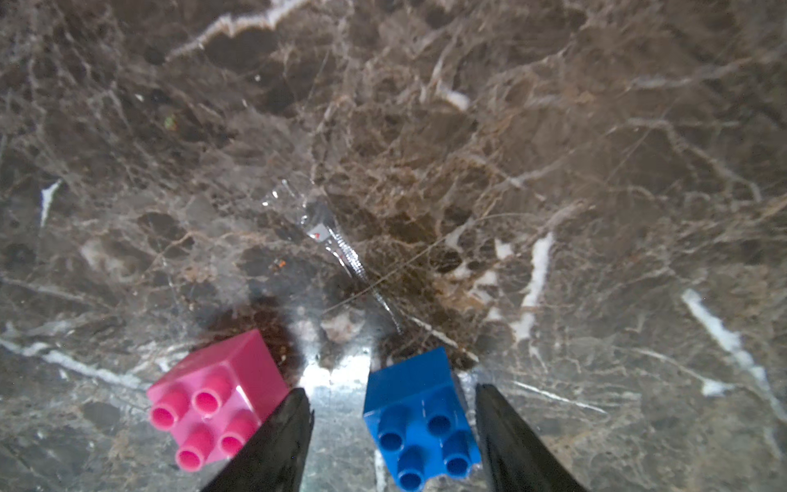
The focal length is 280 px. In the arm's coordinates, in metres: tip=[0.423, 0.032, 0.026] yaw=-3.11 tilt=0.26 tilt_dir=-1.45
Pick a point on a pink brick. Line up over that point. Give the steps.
Pink brick: pixel (214, 398)
Spot straight below the gripper: (394, 402)
Gap right in the picture: about -0.058 m
Gap up in the picture: about 0.005 m
Picture right, in the arm's axes = (cos(yaw), sin(yaw)) = (cos(-3.11), sin(-3.11)) = (-1.000, -0.032)
Picture up, in the arm's axes = (-sin(yaw), cos(yaw)) = (0.032, -1.000)
Move = gap right * picture right + gap up * picture up = -0.058 * (-1.000, -0.032) + 0.005 * (0.032, -1.000) = (0.058, -0.003) m
Goal = tip + move = (0.423, 0.032) + (0.058, -0.003) = (0.481, 0.029) m
Distance to move = sqrt(0.058^2 + (-0.003)^2) = 0.058 m
Already lined up (within 0.02 m)? 0.058 >= 0.02, so no
